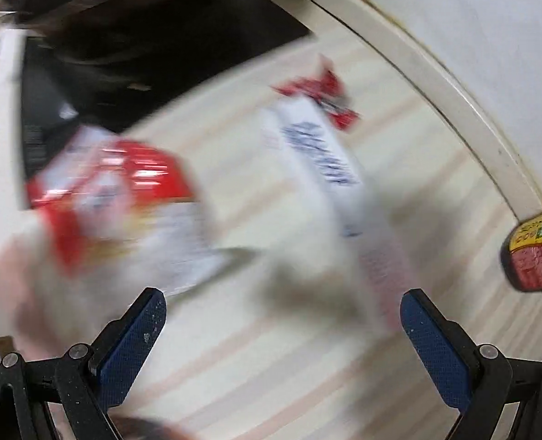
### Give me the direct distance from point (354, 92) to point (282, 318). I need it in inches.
9 inches.

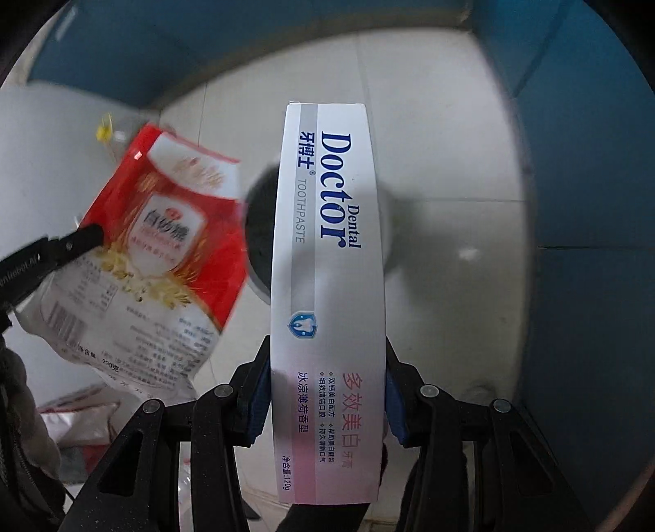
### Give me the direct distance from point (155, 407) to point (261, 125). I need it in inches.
30 inches.

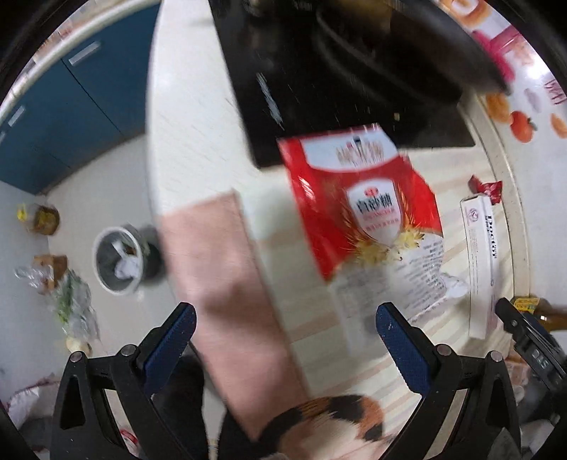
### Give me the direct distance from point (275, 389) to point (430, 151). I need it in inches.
14 inches.

